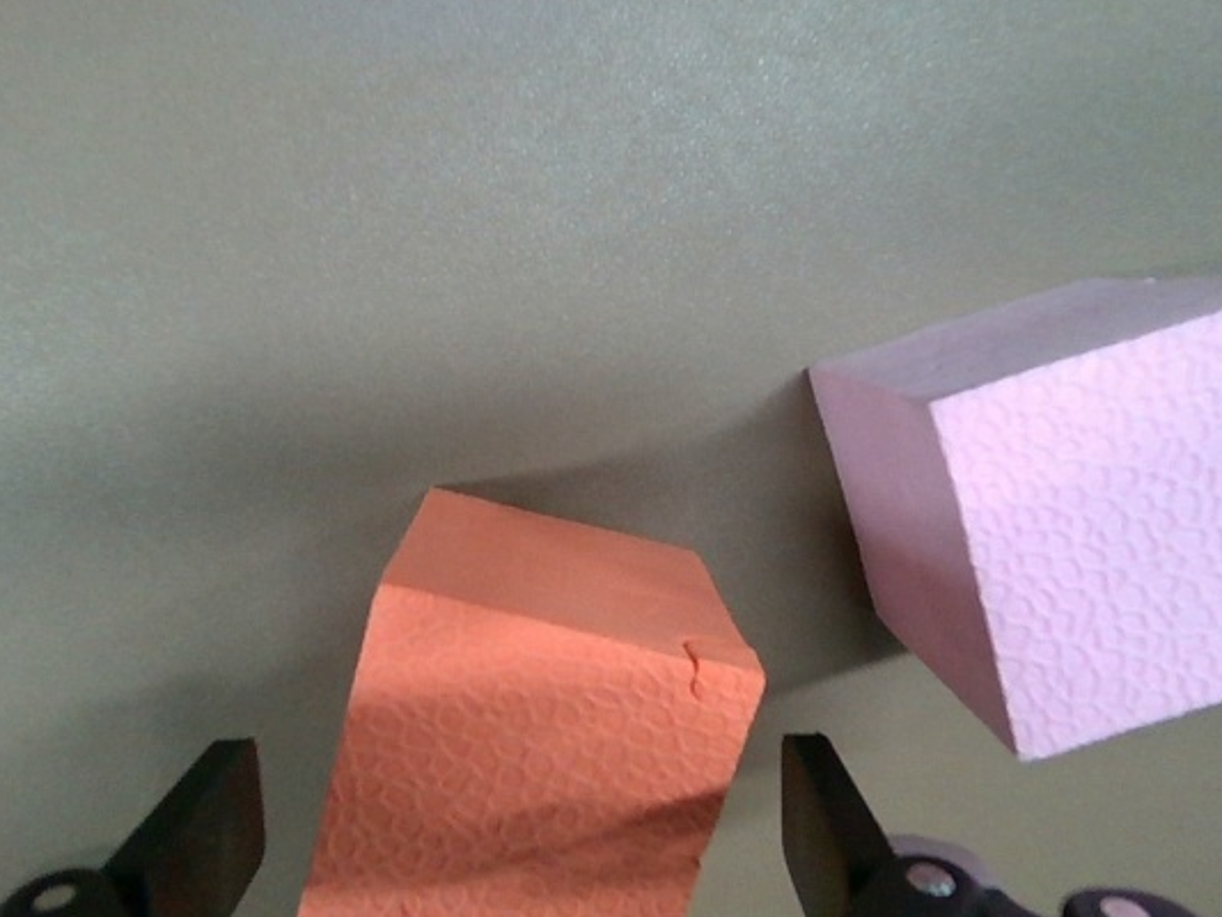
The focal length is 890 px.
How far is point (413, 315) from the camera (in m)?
0.18
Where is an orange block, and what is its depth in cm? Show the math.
Location: (558, 688)
Edges: (350, 706), (722, 796)
Span in pixels = sqrt((722 - 350)**2 + (796 - 706)**2) = 383 px
True span ~ 5.7 cm
Depth = focal length * true span / span in pixels = 890 * 5.7 / 383 = 13.2 cm
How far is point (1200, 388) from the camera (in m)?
0.12
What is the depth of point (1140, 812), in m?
0.20
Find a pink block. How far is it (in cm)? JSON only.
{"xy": [1071, 464], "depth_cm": 12.6}
